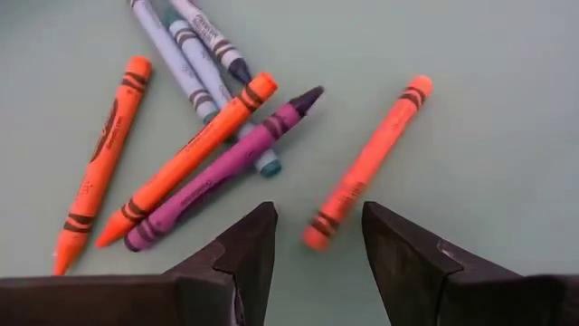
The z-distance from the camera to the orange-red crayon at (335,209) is 0.108 meters.
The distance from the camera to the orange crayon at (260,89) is 0.109 meters.
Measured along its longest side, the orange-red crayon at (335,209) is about 0.082 meters.
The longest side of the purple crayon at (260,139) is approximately 0.094 meters.
